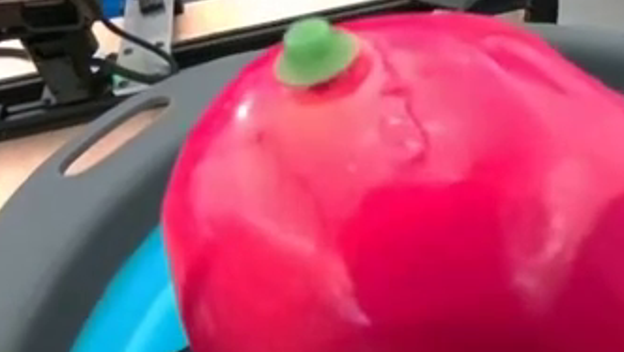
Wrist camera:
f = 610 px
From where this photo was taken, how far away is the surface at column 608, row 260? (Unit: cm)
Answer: 5.8
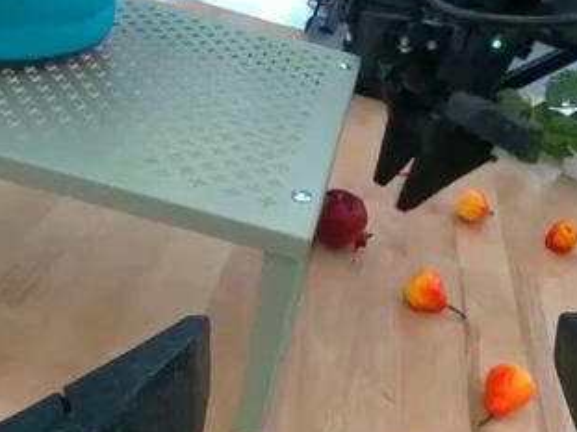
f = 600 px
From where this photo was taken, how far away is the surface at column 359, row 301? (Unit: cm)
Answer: 45.0
